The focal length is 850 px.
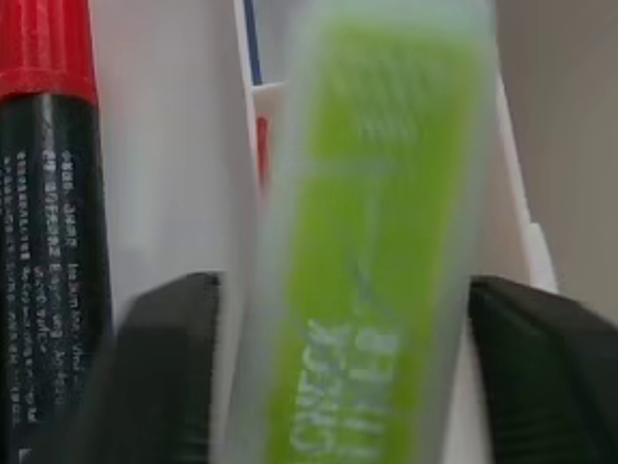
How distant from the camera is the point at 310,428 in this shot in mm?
92

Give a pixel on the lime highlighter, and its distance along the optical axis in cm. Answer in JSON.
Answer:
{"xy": [359, 340], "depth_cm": 9.3}

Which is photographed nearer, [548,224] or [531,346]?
[531,346]

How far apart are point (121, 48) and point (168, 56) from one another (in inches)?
0.40

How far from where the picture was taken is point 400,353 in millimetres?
93

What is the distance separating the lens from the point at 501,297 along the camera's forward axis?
3.86 inches

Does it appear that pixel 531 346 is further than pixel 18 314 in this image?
No

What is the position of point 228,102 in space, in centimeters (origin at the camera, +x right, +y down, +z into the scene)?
(-1.4, -2.3, 14.9)

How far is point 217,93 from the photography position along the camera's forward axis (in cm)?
15.0

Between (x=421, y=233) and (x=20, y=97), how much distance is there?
0.244 feet

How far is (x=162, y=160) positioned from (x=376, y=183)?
0.064m

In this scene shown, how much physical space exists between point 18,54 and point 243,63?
37mm

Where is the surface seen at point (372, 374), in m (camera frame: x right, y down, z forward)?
(0.007, 0.016, 0.092)

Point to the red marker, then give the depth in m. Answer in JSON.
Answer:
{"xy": [37, 211], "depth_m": 0.128}

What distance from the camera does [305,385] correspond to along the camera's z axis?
9.3 centimetres

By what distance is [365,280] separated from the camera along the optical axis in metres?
0.094

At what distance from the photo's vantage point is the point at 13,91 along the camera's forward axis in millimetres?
135

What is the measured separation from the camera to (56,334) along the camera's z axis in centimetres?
11.9
